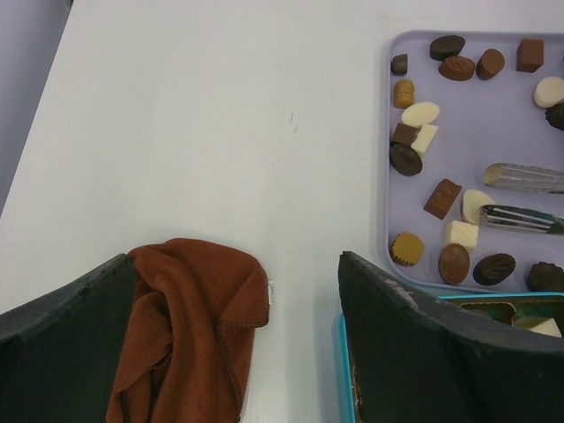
[INFO] the reddish-brown cloth at (199, 312) forward separation from the jaw tips along the gripper's pointing direction: 6.6 cm.
[INFO] the purple tray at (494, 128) along-axis distance ahead of gripper: 24.0 cm.
[INFO] the reddish-brown cloth at (199, 312) side-to-side offset from the jaws: 3.4 cm to the left.
